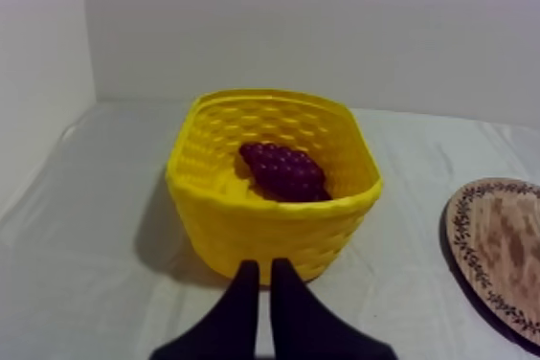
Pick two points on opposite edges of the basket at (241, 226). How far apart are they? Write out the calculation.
True size ≈ 17.2 cm
Edges: (167, 165), (371, 206)
Size in the image = √((371 - 167)² + (206 - 165)²) = 208 px
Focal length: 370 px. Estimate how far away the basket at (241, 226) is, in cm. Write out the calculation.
Depth = focal length · true size / size in the image = 370 · 17.2 / 208 = 30.6 cm
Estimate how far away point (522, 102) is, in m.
0.64
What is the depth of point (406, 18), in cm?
58.5
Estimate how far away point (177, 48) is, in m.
0.65
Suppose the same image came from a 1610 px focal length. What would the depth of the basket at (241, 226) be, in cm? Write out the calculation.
Depth = focal length · true size / size in the image = 1610 · 17.2 / 208 = 133.1 cm
